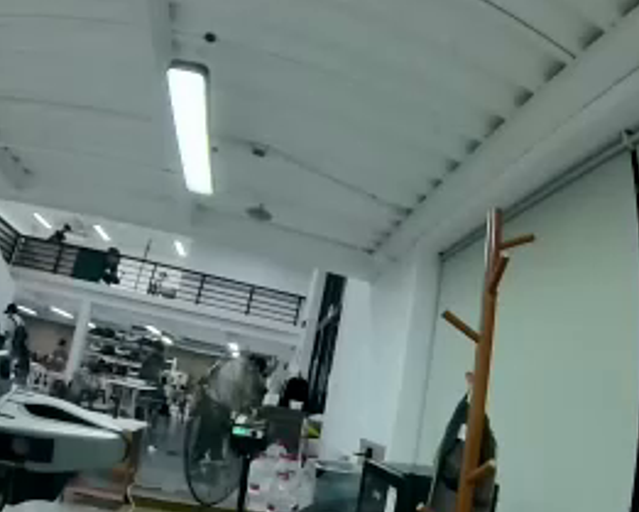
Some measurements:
how far away is the spot at [451, 285] from the camera in this shot
(in meters) Use a full sentence.
The spot at [451, 285] appears at a camera distance of 2.67 meters.
Along the viewing direction, how far away is the coat stand at [473, 383], in meters? Use a full sentence.
Looking through the camera, the coat stand at [473, 383] is about 0.64 meters away.
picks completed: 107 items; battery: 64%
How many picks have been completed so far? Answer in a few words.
107 items
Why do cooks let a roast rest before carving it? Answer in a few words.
To keep the juices in
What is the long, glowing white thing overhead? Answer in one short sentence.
It is a ceiling light.
What distance separates the spot at [170, 500] from the camera, in meters? Use a full sentence.
Relative to the camera, the spot at [170, 500] sits at a depth of 2.66 meters.
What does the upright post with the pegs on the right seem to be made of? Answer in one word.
Wood
I need to know which of the spot at [241, 89] and the spot at [368, 177] is farther from the camera. Use a full sentence.
Between the spot at [368, 177] and the spot at [241, 89], the one that lies farther from the camera is the spot at [368, 177].
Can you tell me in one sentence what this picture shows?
It shows a tilted view of a large white indoor workspace with a railed upper level, a fan, a rack with pegs on the right and cluttered tables in the background.
